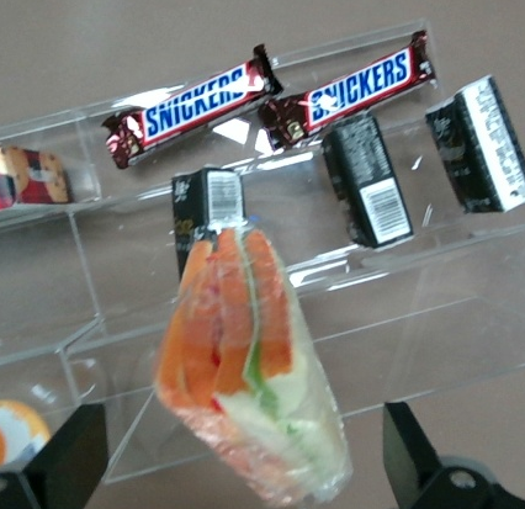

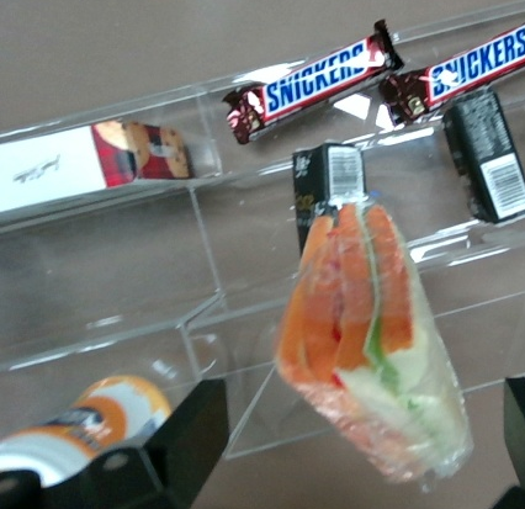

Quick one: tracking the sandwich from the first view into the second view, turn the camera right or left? Right.
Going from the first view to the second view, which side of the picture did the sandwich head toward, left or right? Right.
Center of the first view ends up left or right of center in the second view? Right.
